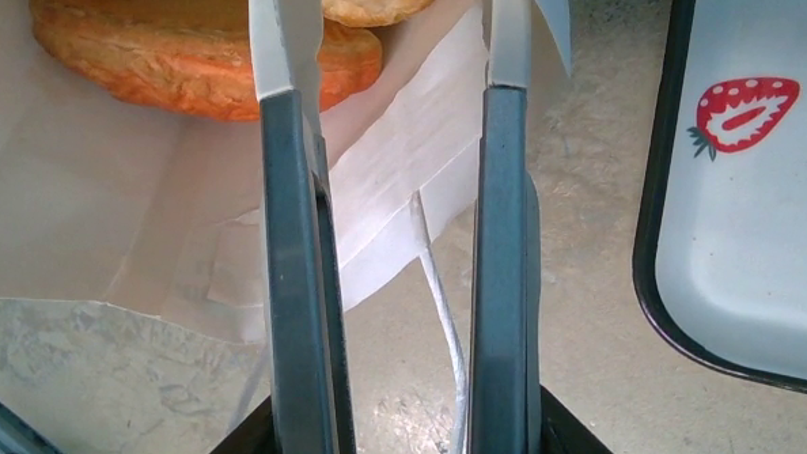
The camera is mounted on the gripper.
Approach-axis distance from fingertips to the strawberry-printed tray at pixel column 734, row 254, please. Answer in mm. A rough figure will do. 126
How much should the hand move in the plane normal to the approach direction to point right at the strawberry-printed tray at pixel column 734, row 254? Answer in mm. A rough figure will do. right by 138; down by 40
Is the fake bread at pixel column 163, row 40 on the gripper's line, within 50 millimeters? No
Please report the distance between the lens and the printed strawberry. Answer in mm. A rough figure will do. 223
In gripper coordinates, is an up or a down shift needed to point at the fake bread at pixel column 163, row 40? up
